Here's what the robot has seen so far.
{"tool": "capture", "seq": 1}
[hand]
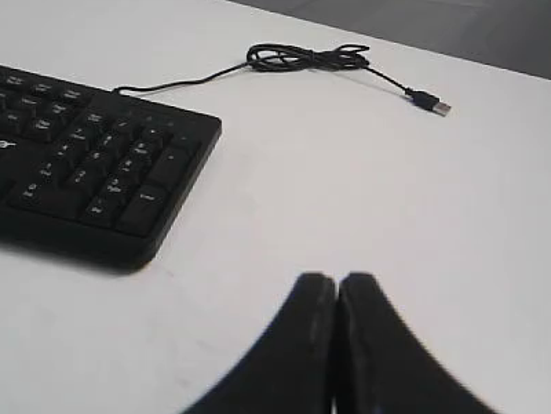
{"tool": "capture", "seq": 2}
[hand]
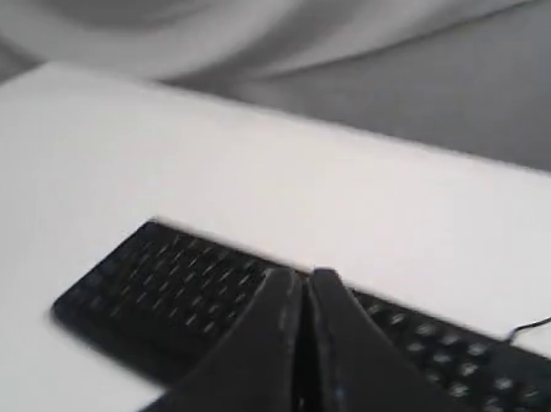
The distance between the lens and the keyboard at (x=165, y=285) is 55 cm.
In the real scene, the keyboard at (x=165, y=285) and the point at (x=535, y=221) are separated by 36 cm, point to point.
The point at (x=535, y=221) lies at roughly 59 cm from the camera.
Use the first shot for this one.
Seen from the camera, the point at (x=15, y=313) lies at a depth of 33 cm.
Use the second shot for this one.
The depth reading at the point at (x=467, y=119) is 114 cm.
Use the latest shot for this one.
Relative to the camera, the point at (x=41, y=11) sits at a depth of 136 cm.
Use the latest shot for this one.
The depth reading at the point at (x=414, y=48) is 111 cm.
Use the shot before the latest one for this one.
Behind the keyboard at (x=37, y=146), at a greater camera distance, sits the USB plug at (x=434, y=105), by 16 cm.
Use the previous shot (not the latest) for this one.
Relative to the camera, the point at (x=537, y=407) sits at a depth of 33 cm.
